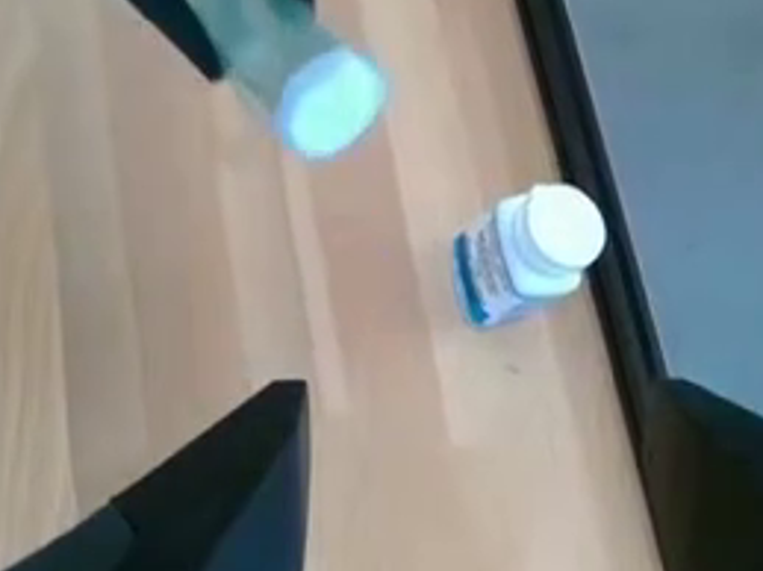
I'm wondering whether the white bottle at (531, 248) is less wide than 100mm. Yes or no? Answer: Yes
